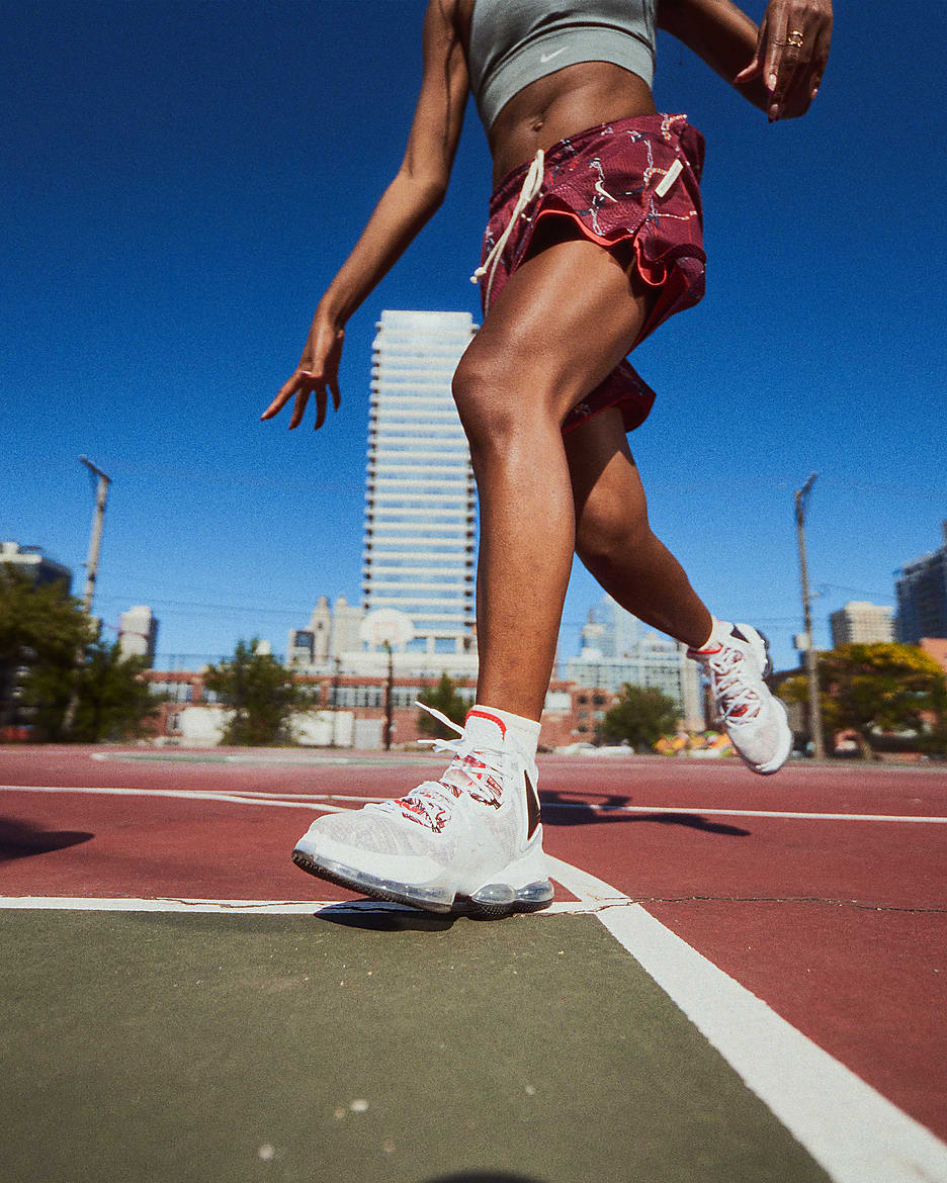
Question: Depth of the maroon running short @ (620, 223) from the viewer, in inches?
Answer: Estimated at 48.7 inches.

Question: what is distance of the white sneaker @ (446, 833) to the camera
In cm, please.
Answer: That's 97.3 centimetres.

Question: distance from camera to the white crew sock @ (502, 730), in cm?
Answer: 106.6 centimetres from the camera.

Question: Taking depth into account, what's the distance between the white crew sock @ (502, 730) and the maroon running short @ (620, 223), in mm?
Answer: Around 656 millimetres, point to point.

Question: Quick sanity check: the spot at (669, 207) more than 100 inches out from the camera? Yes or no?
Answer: No

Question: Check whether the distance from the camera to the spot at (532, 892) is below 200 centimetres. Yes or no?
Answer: Yes

